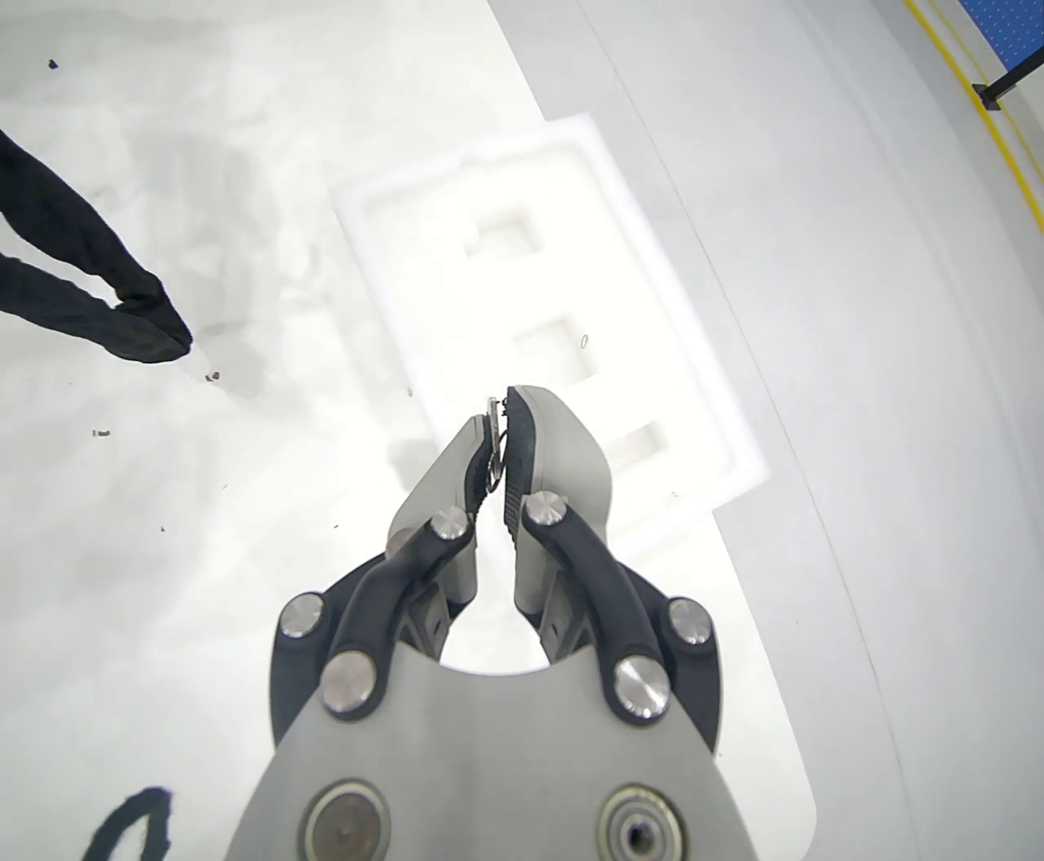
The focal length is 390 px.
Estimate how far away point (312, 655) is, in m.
0.065
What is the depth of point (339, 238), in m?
0.284
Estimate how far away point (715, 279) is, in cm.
109.6
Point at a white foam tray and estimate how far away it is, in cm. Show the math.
Pixel: (512, 258)
Edge pixels: (460, 149), (645, 550)
Apparent size = sqrt((645 - 460)^2 + (550 - 149)^2) = 442 px
Real size: about 31.0 cm
Depth = focal length * real size / apparent size = 390 * 31.0 / 442 = 27.4 cm
